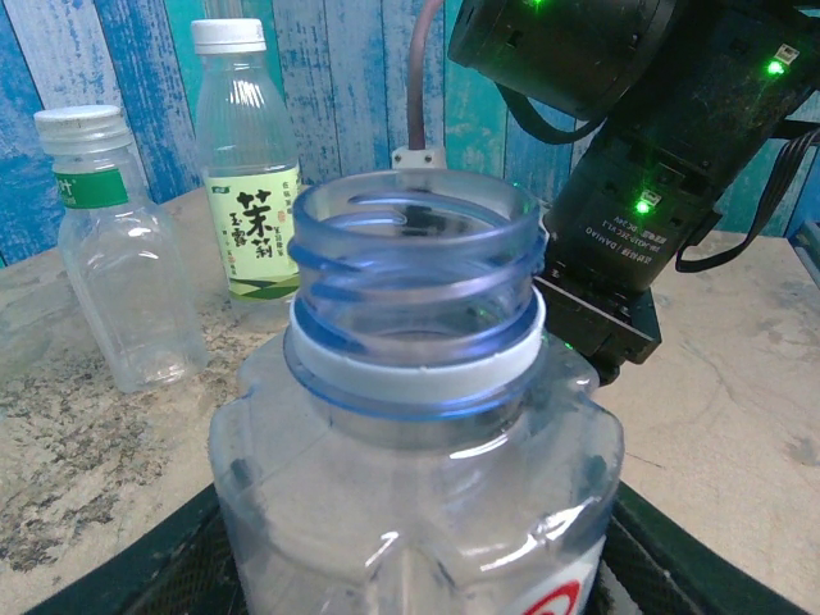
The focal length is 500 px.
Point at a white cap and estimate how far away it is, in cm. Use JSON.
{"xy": [218, 37], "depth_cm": 27.8}
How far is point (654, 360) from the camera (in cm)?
33.1
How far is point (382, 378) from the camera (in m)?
0.07
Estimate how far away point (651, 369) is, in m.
0.32
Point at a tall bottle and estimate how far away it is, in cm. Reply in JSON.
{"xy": [246, 141], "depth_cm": 30.2}
